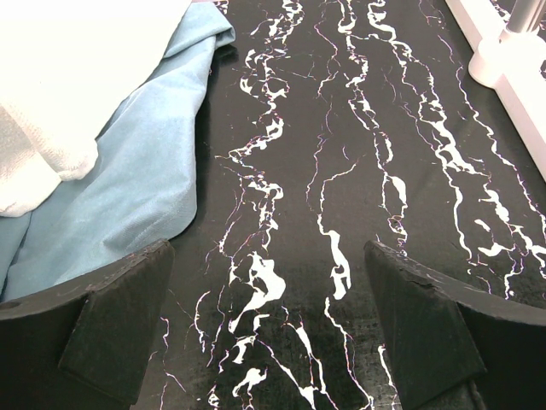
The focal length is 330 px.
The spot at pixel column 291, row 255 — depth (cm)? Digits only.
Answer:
24.4
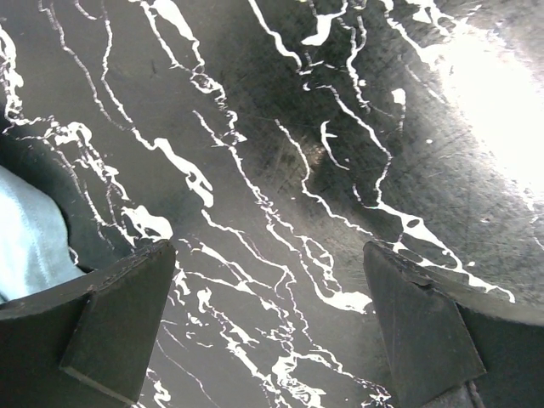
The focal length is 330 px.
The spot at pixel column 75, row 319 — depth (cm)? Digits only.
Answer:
7.4
